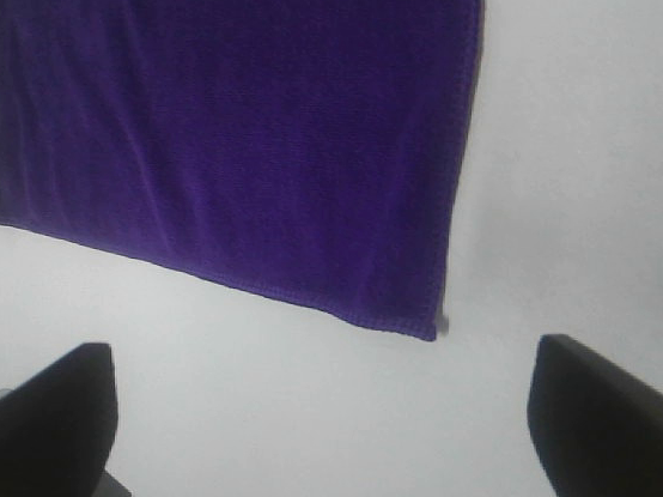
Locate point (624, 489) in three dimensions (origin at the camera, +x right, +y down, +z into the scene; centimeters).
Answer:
(4.3, 3.6, 9.2)

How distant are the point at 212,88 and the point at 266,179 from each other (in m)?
0.05

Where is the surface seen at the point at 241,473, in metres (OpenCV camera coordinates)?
(-0.043, 0.107, 0.289)

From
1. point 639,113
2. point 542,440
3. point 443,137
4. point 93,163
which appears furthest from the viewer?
point 93,163

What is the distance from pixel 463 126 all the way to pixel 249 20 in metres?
0.10

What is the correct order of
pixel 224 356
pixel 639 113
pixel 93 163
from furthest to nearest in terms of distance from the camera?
pixel 93 163 → pixel 224 356 → pixel 639 113

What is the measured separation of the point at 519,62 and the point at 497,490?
0.14 meters

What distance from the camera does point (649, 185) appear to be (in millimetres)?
165

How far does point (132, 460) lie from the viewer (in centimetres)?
34.3

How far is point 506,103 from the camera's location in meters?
0.18

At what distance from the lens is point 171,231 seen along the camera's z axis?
0.939 feet

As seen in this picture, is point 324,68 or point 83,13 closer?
point 324,68

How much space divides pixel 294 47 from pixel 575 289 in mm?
131

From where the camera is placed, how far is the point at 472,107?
0.621ft

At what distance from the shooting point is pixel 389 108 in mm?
206

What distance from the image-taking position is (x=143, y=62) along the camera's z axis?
0.28 meters

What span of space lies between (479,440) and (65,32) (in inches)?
10.84

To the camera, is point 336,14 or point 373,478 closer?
point 336,14

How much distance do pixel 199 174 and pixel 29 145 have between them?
0.498 ft

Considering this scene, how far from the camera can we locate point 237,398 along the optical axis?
0.920 ft

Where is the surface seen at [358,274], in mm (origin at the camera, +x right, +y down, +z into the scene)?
(10, 10, 225)

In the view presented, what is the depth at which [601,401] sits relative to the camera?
9.6 cm

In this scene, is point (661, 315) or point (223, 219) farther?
point (223, 219)
